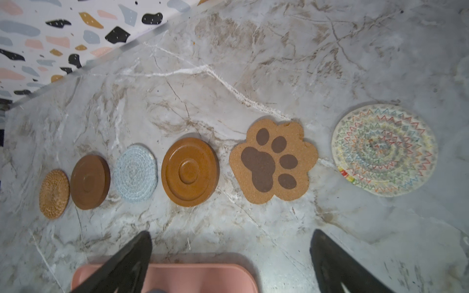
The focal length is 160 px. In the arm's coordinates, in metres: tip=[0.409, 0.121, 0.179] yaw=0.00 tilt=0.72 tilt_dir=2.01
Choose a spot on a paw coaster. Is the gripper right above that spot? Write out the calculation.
Paw coaster: pixel (274, 161)
Where the gripper would land: (266, 200)
Gap right in the picture ≈ 0.013 m
Gap up in the picture ≈ 0.052 m
Picture right, in the arm's axes = (cos(yaw), sin(yaw)) = (cos(0.00), sin(0.00)) = (1.000, 0.000)
Picture up, in the arm's axes = (-sin(yaw), cos(yaw)) = (0.000, 1.000)
Move = gap right × picture right + gap up × picture up = 0.013 × (1.000, 0.000) + 0.052 × (0.000, 1.000) = (0.013, 0.052) m
Target = tip + move = (0.409, 0.121) + (0.013, 0.052) = (0.422, 0.173) m
Length of the move = √(0.013² + 0.052²) = 0.054 m
Lined up (within 0.02 m)? 0.054 ≥ 0.02, so no
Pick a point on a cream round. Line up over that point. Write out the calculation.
Cream round: pixel (384, 150)
Where the gripper would land: (266, 200)
Gap right in the picture ≈ 0.145 m
Gap up in the picture ≈ 0.061 m
Picture right, in the arm's axes = (cos(yaw), sin(yaw)) = (cos(0.00), sin(0.00)) = (1.000, 0.000)
Picture up, in the arm's axes = (-sin(yaw), cos(yaw)) = (0.000, 1.000)
Move = gap right × picture right + gap up × picture up = 0.145 × (1.000, 0.000) + 0.061 × (0.000, 1.000) = (0.145, 0.061) m
Target = tip + move = (0.409, 0.121) + (0.145, 0.061) = (0.554, 0.182) m
Length of the move = √(0.145² + 0.061²) = 0.157 m
Lined up to begin with (within 0.02 m)? 0.157 ≥ 0.02, so no
